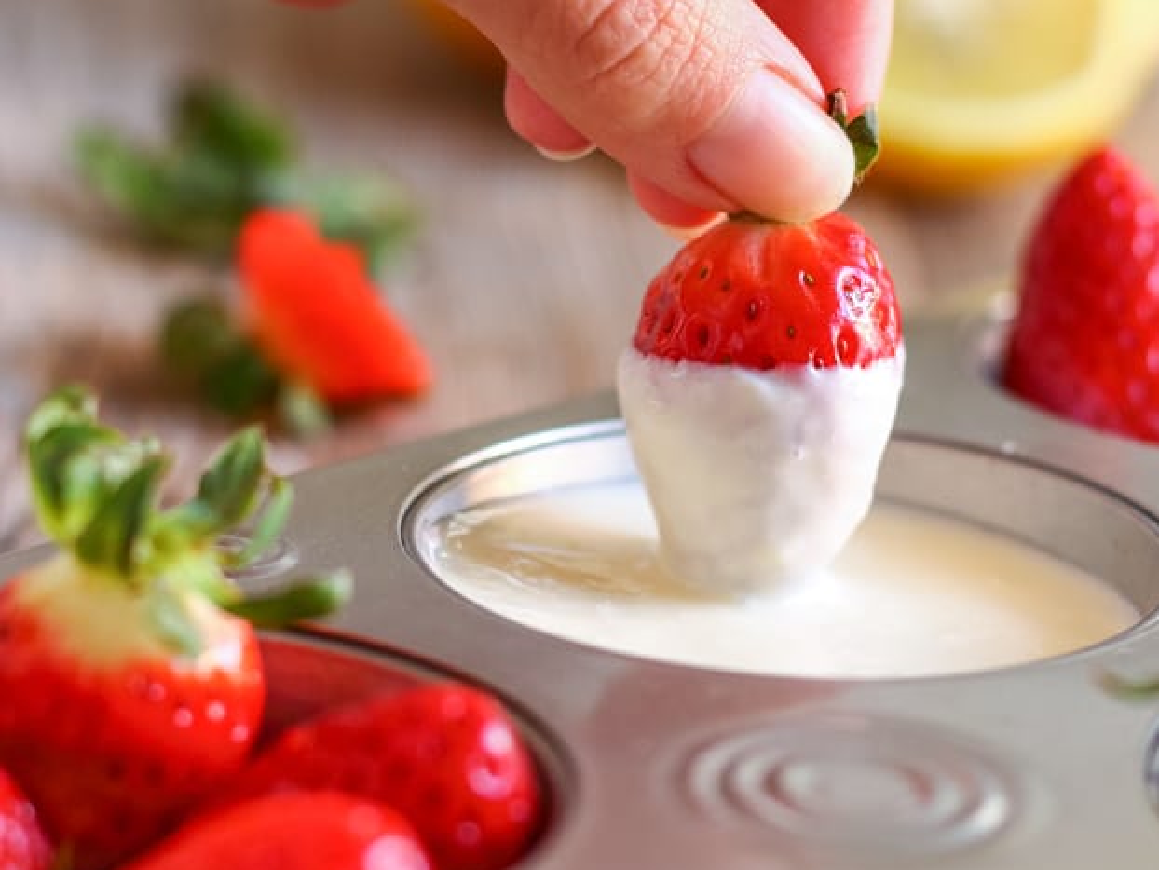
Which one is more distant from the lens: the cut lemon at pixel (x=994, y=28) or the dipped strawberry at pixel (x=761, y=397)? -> the cut lemon
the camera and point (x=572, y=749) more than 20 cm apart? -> yes
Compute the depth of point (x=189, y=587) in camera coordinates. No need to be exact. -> 35 cm
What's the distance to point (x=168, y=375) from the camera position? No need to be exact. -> 53 cm
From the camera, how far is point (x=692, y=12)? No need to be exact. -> 37 cm
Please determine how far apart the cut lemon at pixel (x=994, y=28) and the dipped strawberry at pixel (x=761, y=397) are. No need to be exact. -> 24 cm
